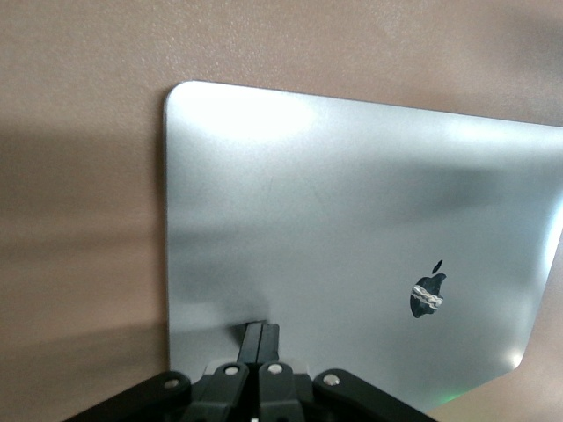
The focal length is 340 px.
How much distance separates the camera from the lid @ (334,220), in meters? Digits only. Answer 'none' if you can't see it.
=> 0.166
